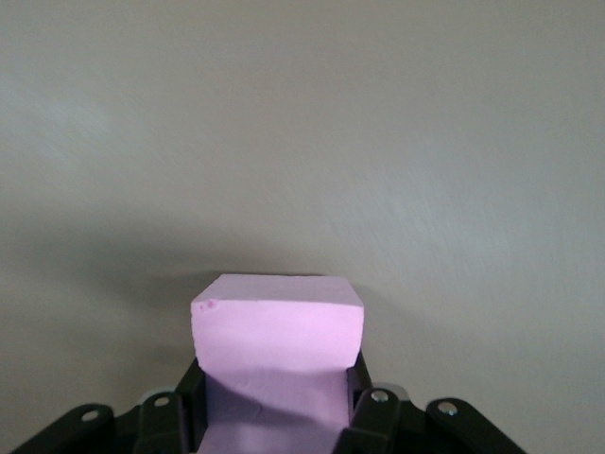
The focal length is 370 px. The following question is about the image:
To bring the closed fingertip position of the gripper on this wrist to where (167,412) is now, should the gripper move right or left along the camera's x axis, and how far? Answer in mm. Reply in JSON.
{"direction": "left", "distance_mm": 30}

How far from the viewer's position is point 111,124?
8.25 inches

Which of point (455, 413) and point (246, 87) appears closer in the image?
point (455, 413)

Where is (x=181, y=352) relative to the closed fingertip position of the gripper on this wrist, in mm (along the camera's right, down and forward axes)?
(-59, 11, 44)

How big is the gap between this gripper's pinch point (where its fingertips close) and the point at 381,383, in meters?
0.073

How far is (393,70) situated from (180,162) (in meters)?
0.135

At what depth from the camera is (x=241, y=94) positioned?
0.693 feet

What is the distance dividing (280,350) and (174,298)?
98mm

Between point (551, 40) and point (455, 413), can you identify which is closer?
point (455, 413)

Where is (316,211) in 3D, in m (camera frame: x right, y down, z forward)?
(0.007, -0.010, 0.210)

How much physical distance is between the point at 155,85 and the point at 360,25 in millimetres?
125

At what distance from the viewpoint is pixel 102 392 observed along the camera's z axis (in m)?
0.206

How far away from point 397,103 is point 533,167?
3.48 inches

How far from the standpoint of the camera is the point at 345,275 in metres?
0.210

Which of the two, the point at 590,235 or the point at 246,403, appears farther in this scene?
the point at 590,235

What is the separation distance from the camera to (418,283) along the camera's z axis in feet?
0.690

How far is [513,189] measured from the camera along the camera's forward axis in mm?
212

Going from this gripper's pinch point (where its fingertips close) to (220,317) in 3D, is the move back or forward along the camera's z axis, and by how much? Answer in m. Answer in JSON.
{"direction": "back", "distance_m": 0.032}

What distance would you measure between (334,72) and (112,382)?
0.219 m

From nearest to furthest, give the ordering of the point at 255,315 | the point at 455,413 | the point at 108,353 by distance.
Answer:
1. the point at 455,413
2. the point at 255,315
3. the point at 108,353

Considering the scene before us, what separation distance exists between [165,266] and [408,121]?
163 mm

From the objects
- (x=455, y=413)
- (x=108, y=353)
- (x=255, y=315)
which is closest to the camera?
(x=455, y=413)

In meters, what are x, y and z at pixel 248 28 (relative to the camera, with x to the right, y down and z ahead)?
(-0.033, -0.117, 0.212)

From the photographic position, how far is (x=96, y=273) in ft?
0.681

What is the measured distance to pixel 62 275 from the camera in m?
0.207

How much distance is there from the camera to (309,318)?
13.2 centimetres

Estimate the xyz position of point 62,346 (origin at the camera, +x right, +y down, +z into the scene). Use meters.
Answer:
(-0.138, 0.067, 0.206)
